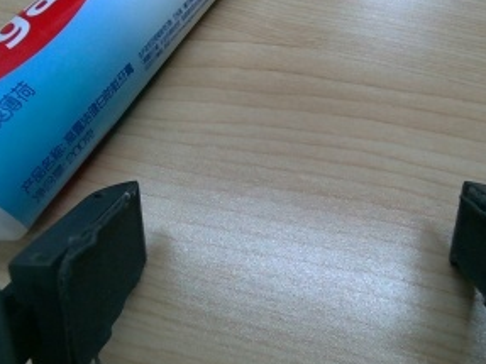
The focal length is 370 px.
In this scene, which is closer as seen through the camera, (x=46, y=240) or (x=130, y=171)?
(x=46, y=240)

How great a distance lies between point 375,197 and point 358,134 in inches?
0.91

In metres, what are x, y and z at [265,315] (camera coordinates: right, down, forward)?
(0.006, 0.036, 0.099)

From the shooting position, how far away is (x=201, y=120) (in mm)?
128

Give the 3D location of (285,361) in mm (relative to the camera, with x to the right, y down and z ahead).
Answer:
(11, 46, 93)

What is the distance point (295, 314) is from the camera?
9.8cm

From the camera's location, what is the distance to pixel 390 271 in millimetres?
101

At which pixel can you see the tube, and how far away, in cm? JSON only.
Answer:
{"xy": [34, 104], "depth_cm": 9.3}

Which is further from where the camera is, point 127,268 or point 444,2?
point 444,2

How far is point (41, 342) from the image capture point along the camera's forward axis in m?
0.060

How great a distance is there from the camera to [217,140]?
12.4cm

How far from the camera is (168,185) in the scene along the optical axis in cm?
11.8

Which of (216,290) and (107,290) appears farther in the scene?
(216,290)

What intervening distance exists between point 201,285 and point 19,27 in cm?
8.5

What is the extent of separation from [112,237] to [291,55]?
0.099m

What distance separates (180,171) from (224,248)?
0.029 metres

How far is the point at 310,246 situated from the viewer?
106mm

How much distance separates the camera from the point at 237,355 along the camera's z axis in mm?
95
